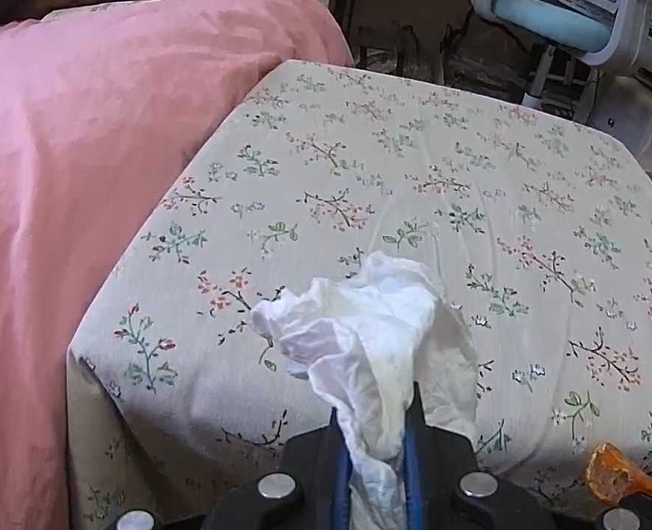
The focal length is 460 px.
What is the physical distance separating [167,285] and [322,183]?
6.09 inches

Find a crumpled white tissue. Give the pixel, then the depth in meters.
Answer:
(378,383), 0.101 meters

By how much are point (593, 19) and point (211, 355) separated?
102.1 centimetres

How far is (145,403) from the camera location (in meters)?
0.209

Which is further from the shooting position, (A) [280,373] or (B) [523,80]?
(B) [523,80]

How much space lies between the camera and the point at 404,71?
4.805ft

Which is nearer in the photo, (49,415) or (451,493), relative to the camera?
(451,493)

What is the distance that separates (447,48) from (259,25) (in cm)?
115.5

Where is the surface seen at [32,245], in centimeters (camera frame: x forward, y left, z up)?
(23.2, 17.6, 1.4)

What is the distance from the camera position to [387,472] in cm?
8.9

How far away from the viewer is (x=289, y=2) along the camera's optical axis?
0.713m

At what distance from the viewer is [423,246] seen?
30.8 centimetres

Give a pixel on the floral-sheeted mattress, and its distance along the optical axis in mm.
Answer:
(415,205), 346 mm

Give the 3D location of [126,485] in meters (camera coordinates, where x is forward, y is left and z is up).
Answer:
(0.237, 0.126, -0.131)

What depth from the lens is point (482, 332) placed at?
251 mm

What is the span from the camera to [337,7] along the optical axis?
120.9 centimetres

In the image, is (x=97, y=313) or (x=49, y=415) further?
(x=97, y=313)

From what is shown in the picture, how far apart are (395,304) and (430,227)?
21.2cm

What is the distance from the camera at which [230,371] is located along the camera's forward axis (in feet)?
0.695
